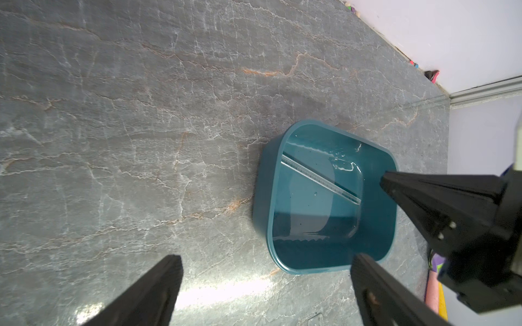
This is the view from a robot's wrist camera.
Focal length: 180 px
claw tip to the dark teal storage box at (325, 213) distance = 0.24 m
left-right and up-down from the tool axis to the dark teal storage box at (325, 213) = right: 0.11 m, down: 0.13 m
